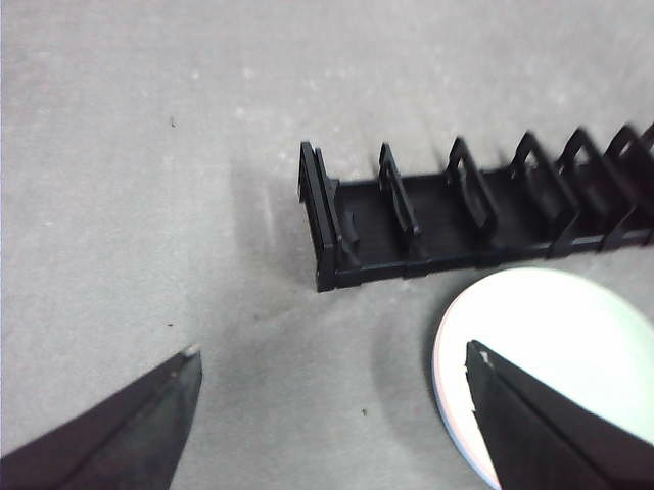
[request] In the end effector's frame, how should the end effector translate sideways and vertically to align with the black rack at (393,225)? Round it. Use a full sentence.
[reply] It's 6 centimeters to the right and 7 centimeters down in the gripper's frame.
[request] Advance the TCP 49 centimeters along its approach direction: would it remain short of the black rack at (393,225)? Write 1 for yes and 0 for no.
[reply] 0
